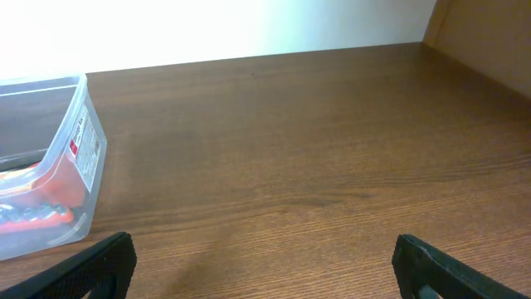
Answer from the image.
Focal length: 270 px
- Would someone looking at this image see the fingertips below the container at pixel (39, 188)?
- Yes.
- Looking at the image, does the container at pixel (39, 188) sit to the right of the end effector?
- No
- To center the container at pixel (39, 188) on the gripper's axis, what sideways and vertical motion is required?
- 7.0 inches to the left and 1.8 inches down.
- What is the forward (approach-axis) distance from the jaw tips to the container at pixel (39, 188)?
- About 4.2 inches.
